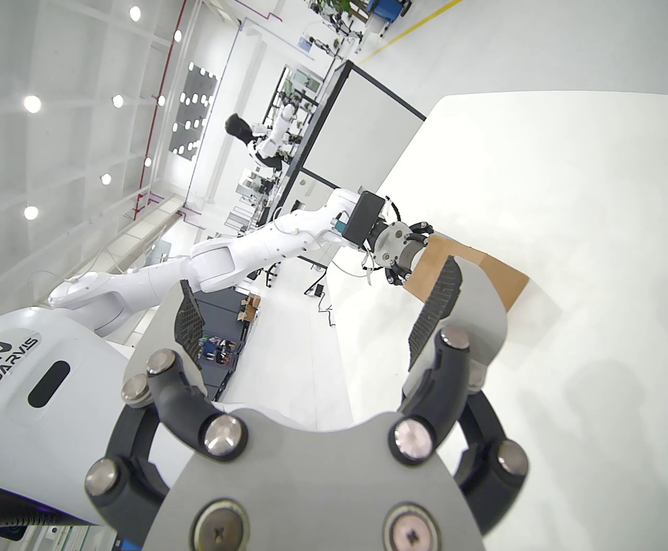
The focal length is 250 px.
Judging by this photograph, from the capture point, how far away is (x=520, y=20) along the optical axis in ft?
4.50

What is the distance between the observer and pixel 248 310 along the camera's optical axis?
4.79 metres

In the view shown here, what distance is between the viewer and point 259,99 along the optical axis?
534.3 centimetres

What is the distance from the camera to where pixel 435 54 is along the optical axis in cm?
226.6

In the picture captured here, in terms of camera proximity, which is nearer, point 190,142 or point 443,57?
point 443,57

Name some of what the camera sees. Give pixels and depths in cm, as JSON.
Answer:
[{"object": "carton", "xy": [507, 279], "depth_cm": 26.6}]

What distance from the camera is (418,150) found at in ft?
1.99

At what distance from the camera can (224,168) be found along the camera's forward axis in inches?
225.58

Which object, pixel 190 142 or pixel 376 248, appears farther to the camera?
pixel 190 142

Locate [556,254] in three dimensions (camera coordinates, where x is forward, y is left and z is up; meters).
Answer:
(0.253, -0.253, 0.015)

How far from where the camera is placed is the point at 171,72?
4.86 metres

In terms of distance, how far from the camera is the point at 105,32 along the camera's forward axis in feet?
11.16

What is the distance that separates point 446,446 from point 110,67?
242.70 inches

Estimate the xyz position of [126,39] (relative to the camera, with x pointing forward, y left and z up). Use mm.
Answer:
(3741, 3225, 3791)

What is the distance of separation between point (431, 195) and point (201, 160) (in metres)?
6.40

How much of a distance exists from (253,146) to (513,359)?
243.4 cm

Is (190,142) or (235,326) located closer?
(235,326)

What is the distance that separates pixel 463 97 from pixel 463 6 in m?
2.89
